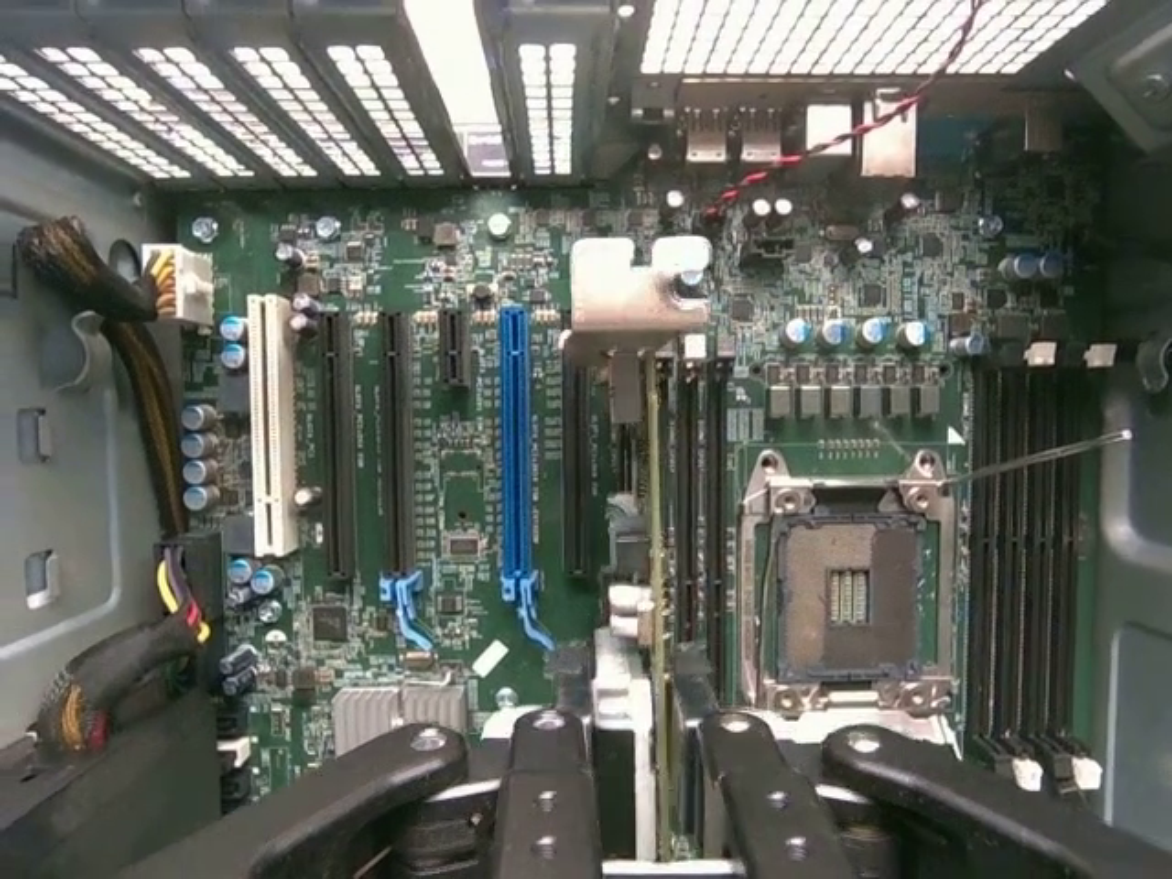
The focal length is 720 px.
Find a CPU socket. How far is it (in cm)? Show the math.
Position in the image: (845, 597)
Opposite edges: (738, 582), (953, 582)
Size in the image = 953 - 738 = 215 px
True size: about 7.7 cm
Distance = focal length * true size / size in the image = 720 * 7.7 / 215 = 25.8 cm
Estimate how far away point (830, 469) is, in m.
0.25
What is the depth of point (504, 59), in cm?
15.8
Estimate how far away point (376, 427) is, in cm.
24.8
